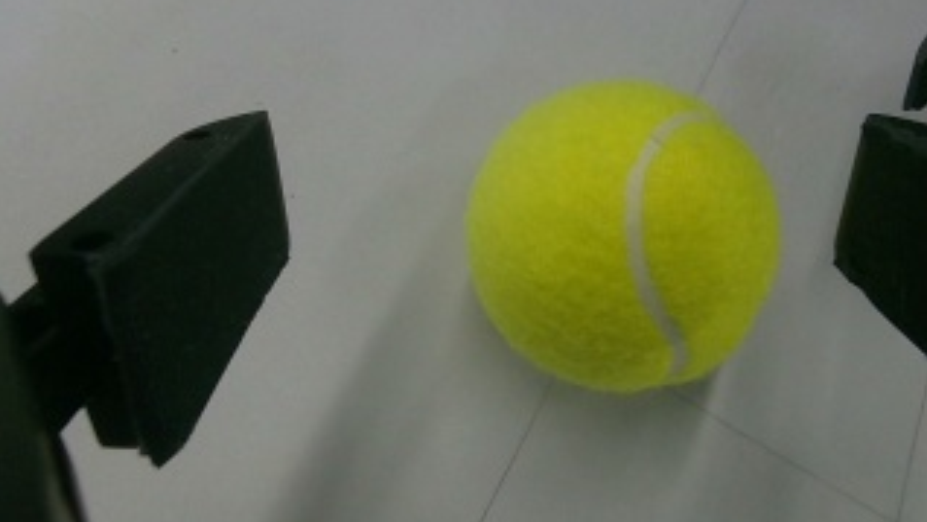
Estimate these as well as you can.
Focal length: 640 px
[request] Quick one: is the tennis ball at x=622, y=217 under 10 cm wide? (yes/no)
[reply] yes
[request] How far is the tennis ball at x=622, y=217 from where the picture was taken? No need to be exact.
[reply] 11 cm
